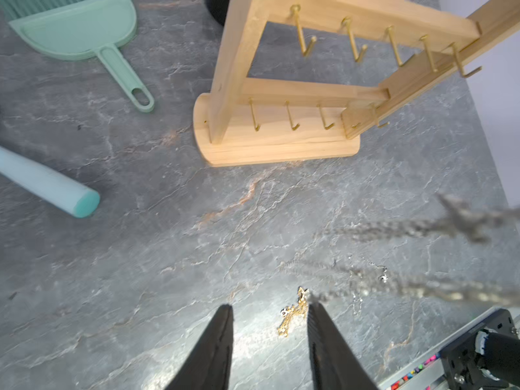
Prompt: To reach the green dustpan at [81, 30], which vertical direction in the picture must the blue trowel at [19, 169] travel?
Response: up

Prompt: which way to slide the green dustpan at [81, 30] so it lines up with the gripper, left or right in the photo?
Response: right

Prompt: Looking at the picture, is the blue trowel at [19, 169] to the right or to the left of the fingertips?
Response: left

